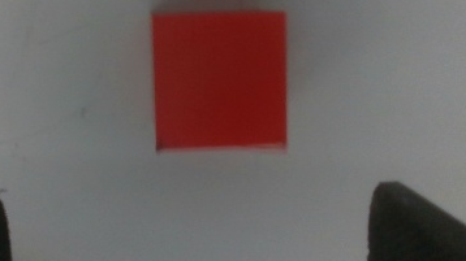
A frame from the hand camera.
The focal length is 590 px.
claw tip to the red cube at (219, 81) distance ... 8.9 centimetres
